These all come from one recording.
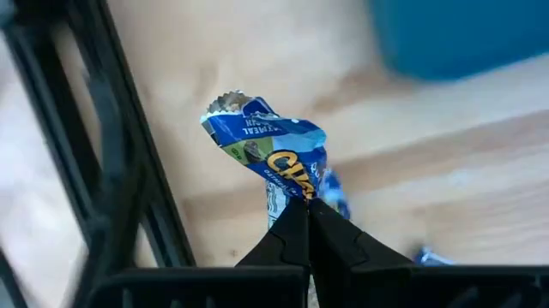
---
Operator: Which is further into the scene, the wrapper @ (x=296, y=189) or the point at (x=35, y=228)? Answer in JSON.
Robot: {"estimate": "point at (x=35, y=228)"}
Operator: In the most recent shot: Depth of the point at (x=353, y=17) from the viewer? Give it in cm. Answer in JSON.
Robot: {"estimate_cm": 19.8}
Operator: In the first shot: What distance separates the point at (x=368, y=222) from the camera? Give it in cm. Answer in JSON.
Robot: {"estimate_cm": 22.4}
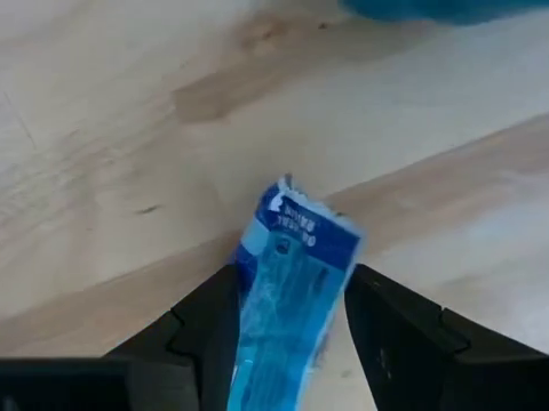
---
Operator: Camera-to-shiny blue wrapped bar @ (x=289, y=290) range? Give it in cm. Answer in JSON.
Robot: {"estimate_cm": 10.0}
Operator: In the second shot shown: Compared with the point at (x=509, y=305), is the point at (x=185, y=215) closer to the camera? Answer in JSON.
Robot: {"estimate": true}
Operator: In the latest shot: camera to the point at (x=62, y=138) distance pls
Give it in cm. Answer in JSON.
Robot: {"estimate_cm": 11.8}
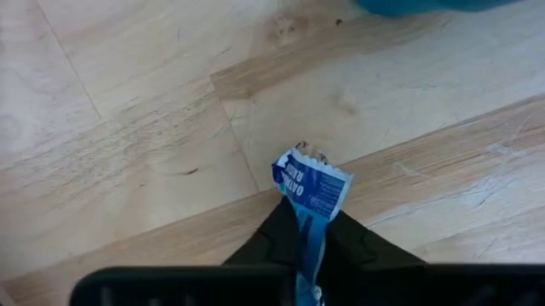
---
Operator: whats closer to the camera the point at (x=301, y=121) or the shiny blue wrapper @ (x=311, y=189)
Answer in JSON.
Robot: {"estimate": "shiny blue wrapper @ (x=311, y=189)"}
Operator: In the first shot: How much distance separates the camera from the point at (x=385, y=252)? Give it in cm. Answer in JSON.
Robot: {"estimate_cm": 6.3}
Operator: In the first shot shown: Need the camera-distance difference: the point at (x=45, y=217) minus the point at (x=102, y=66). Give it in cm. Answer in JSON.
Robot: {"estimate_cm": 5.7}
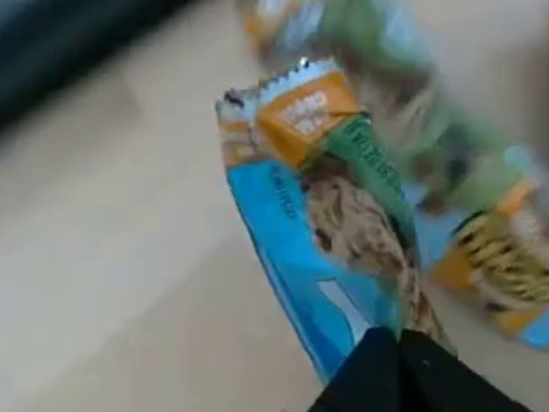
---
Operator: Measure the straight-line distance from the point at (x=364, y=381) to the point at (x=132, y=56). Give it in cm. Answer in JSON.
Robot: {"estimate_cm": 13.2}
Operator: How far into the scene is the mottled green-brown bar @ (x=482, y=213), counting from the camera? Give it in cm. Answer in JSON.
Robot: {"estimate_cm": 13.1}
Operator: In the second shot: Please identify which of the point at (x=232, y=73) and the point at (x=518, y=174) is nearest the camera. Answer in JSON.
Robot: {"estimate": "point at (x=232, y=73)"}
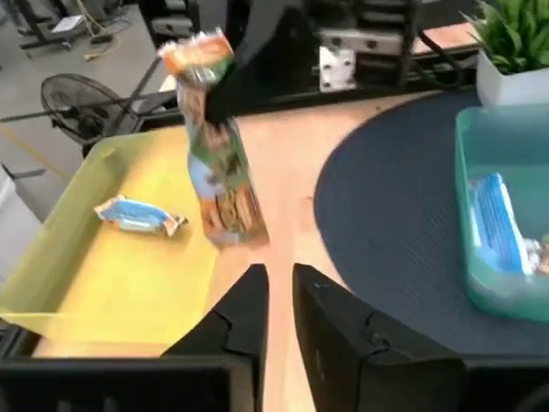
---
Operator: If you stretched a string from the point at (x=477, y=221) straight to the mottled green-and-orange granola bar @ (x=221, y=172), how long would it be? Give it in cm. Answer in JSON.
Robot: {"estimate_cm": 22.6}
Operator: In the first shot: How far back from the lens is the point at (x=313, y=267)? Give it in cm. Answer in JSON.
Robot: {"estimate_cm": 8.7}
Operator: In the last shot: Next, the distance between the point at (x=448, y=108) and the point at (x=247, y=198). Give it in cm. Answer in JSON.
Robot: {"estimate_cm": 35.9}
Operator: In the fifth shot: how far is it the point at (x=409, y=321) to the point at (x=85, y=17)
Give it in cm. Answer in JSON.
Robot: {"estimate_cm": 458.4}
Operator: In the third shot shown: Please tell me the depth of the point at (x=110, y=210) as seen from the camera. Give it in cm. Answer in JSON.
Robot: {"estimate_cm": 11.6}
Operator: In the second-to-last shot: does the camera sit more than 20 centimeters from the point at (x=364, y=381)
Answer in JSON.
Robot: {"estimate": false}
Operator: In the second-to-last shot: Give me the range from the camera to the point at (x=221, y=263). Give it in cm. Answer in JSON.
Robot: {"estimate_cm": 16.6}
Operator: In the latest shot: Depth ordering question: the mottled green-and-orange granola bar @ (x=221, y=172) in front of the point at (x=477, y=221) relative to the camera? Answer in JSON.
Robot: {"estimate": true}
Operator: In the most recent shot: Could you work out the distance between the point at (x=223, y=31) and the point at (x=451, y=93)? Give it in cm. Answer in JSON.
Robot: {"estimate_cm": 37.7}
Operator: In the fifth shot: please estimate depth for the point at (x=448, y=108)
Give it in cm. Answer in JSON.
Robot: {"estimate_cm": 47.4}
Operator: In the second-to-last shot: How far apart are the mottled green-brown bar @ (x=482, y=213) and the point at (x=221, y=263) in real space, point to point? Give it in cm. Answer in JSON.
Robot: {"estimate_cm": 7.4}
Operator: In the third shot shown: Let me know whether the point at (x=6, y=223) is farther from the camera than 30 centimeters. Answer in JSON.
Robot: {"estimate": false}
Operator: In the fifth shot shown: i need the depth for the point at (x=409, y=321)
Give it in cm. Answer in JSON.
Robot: {"estimate_cm": 30.5}
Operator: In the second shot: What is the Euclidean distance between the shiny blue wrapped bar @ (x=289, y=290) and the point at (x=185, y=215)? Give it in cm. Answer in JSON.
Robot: {"estimate_cm": 5.1}
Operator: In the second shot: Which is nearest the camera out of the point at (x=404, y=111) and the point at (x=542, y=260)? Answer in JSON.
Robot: {"estimate": "point at (x=404, y=111)"}
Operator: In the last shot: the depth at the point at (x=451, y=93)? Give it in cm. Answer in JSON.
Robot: {"estimate_cm": 49.3}
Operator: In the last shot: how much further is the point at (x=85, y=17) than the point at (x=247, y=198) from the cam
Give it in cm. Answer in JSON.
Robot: {"estimate_cm": 355.2}
